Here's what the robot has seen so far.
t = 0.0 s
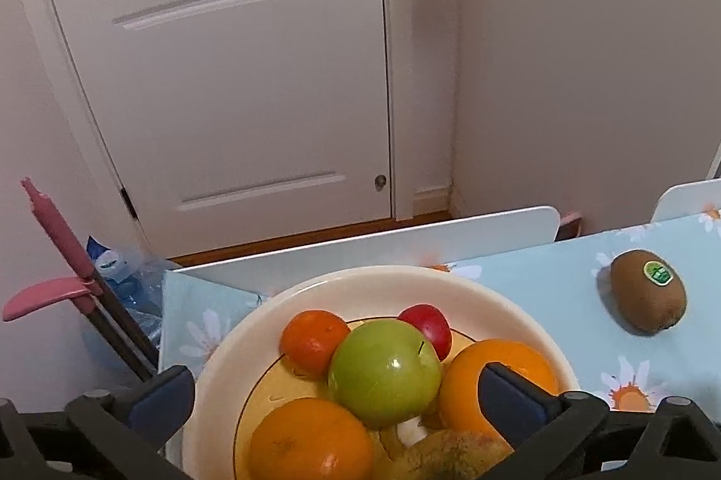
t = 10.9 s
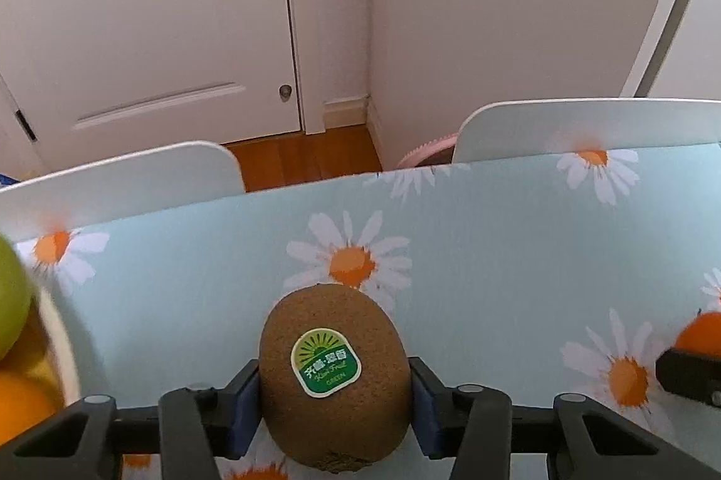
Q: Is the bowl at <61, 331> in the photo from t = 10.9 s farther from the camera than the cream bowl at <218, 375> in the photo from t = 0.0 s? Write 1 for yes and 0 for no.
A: 0
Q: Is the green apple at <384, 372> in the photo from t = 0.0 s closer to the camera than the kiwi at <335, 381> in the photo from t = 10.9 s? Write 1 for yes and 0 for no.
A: 0
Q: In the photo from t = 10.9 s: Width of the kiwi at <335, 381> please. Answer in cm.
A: ~4.4 cm
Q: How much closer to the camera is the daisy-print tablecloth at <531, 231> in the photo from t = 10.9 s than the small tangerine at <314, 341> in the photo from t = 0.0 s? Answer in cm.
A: 4.0 cm
